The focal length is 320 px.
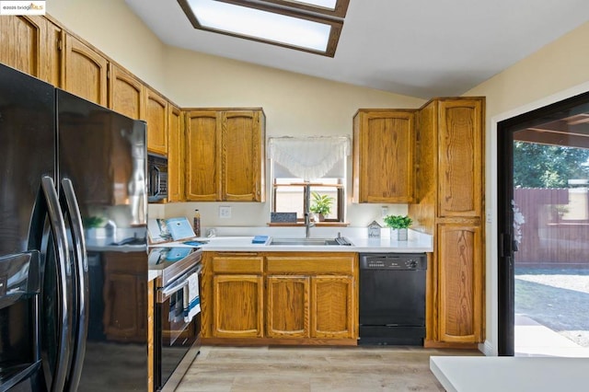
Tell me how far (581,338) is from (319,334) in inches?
70.6

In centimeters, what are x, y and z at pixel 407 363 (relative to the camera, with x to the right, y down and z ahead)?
(91, 136, 257)

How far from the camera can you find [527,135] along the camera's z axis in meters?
2.33

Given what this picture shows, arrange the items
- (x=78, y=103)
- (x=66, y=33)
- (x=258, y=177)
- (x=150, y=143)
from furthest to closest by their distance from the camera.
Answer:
(x=258, y=177) → (x=150, y=143) → (x=66, y=33) → (x=78, y=103)

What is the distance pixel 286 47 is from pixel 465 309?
9.01 ft

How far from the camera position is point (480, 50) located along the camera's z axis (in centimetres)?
225

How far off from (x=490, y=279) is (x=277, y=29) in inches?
107

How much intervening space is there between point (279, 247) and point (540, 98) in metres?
2.19

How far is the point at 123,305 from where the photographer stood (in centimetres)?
124

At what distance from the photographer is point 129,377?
1.27 metres

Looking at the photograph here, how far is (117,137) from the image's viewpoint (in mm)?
1214

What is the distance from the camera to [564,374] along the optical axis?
0.80 meters

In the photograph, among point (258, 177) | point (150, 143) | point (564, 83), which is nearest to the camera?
point (564, 83)

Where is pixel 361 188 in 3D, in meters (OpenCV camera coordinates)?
(0.65, -0.08, 3.10)

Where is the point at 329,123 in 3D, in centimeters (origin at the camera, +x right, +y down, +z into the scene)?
(38, -78, 344)

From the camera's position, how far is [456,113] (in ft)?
8.88

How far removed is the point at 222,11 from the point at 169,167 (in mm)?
1348

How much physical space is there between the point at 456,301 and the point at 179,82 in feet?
11.3

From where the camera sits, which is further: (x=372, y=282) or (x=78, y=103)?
(x=372, y=282)

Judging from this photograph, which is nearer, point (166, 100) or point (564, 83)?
point (564, 83)

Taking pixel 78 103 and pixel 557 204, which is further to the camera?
pixel 557 204

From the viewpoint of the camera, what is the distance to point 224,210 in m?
3.46

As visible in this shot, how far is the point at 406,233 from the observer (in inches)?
124
